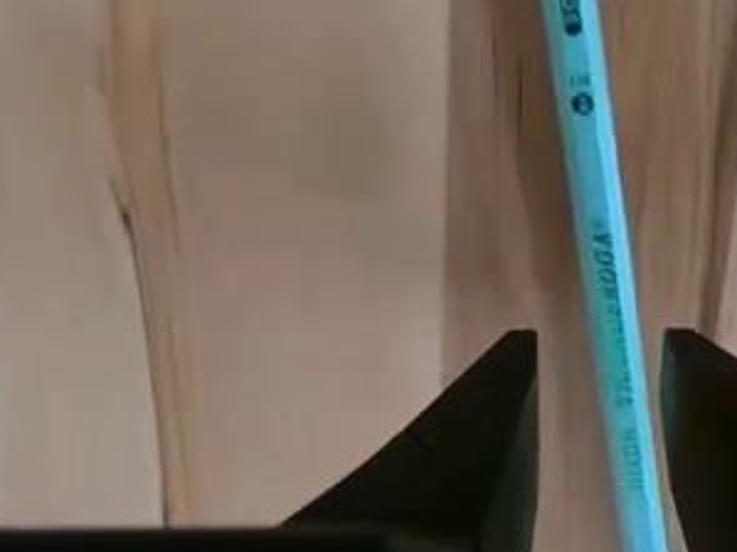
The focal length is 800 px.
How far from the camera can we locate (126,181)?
0.145 m

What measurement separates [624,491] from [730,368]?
5.2cm

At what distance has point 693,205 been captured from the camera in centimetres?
11.7

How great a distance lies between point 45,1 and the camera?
136 millimetres

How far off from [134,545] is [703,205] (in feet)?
0.336

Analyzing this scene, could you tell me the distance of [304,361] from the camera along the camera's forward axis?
150 mm

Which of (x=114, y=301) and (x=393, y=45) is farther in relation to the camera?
(x=114, y=301)

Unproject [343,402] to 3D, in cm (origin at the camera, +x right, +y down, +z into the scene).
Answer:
(-0.4, 2.3, 15.1)

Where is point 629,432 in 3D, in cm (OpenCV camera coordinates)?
(4.2, 2.6, 12.6)

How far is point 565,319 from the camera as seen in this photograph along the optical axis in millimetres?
130

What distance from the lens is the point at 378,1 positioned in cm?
12.1

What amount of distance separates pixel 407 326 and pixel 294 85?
4.5 cm

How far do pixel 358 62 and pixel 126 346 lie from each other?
70 mm

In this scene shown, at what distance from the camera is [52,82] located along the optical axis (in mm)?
142

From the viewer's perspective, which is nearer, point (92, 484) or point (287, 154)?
point (287, 154)

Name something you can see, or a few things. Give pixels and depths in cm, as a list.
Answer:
- light blue pencil [587, 203]: 11.2 cm

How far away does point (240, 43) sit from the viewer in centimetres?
13.0

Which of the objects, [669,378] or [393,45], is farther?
[393,45]
